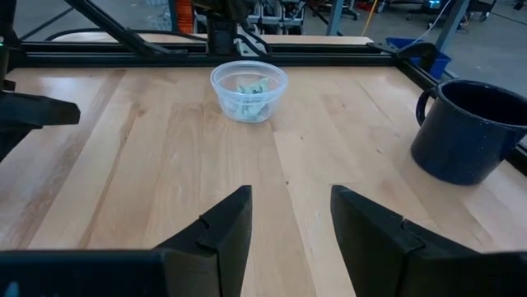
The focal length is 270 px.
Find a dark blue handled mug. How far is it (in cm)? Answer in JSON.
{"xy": [465, 128], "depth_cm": 26.8}
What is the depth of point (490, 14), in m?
4.266
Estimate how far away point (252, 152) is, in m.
0.326
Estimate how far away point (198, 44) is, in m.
0.520
